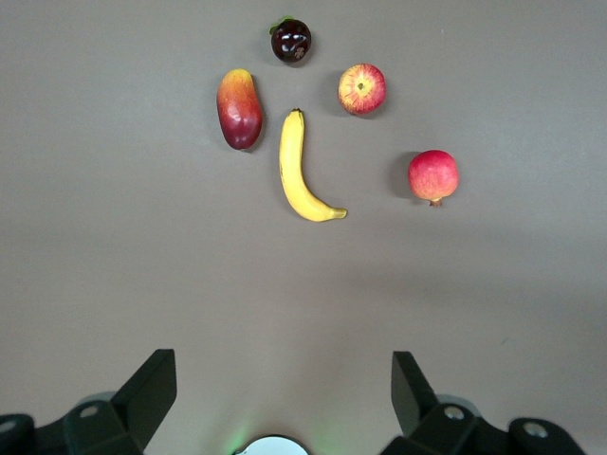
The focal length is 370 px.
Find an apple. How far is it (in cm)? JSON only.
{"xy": [361, 92], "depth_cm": 53.3}
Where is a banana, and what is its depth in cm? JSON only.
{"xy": [304, 203], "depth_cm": 59.7}
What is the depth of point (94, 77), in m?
0.607
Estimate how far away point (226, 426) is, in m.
0.725
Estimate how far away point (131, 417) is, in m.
0.115
